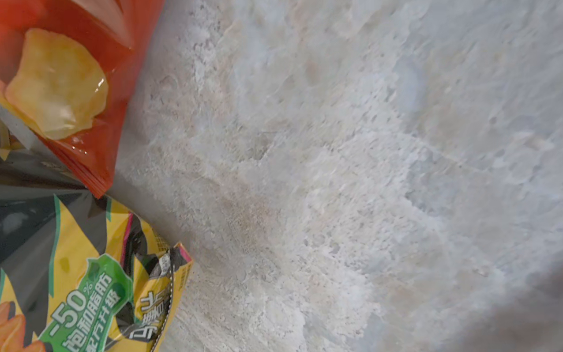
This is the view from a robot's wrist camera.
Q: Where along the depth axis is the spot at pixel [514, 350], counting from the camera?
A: 0.12 meters
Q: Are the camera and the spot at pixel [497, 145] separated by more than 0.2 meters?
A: no
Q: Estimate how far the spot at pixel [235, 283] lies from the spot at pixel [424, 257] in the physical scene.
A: 0.09 meters
